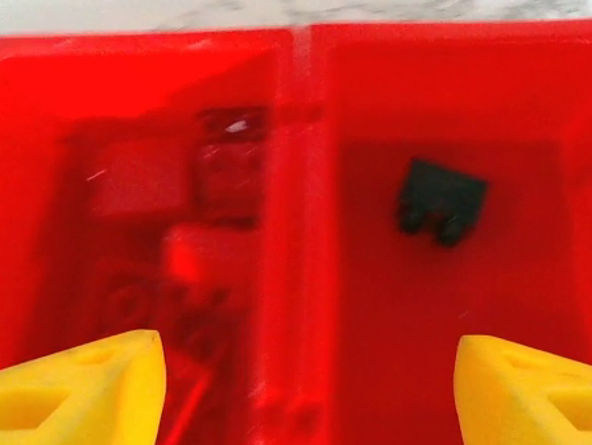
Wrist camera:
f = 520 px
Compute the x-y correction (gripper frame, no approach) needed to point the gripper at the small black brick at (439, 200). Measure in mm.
right by 49 mm, down by 25 mm
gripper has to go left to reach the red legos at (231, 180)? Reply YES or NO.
YES
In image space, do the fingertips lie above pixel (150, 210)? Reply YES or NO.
NO
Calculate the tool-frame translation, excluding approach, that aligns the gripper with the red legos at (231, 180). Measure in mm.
left by 32 mm, down by 22 mm
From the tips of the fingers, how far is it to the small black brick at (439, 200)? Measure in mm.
120 mm
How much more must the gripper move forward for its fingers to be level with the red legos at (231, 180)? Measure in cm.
11.6 cm
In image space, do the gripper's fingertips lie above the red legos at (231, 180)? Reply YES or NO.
NO
